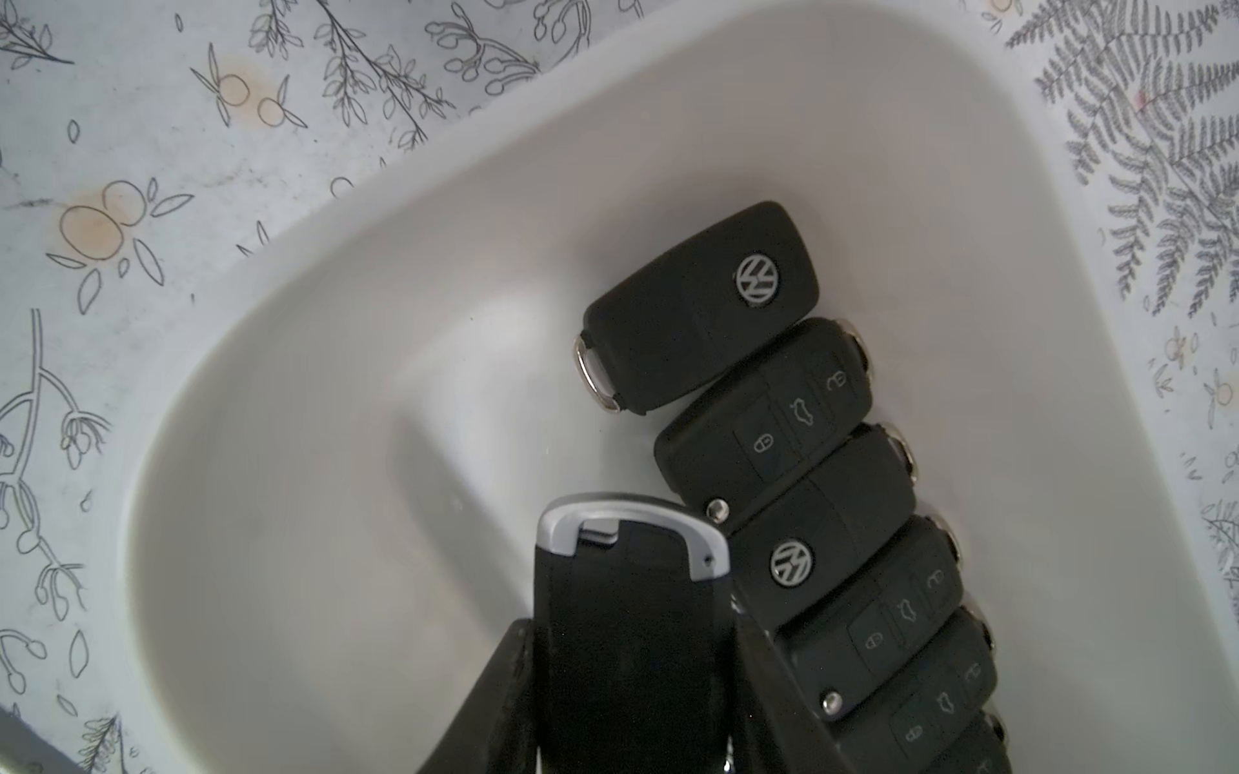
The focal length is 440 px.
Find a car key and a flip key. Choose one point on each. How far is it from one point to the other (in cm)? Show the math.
Car key: at (725, 291), depth ≈ 11.4 cm
Flip key: at (901, 729), depth ≈ 13.5 cm
Offset in the image plane ≈ 13.7 cm
Depth offset = 13.5 - 11.4 = 2.1 cm
Straight-line distance = sqrt(offset in the image plane^2 + depth offset^2) = sqrt(13.7^2 + 2.1^2) = 13.9 cm
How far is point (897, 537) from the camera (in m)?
0.133
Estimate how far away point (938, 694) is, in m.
0.137
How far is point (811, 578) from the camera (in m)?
0.126
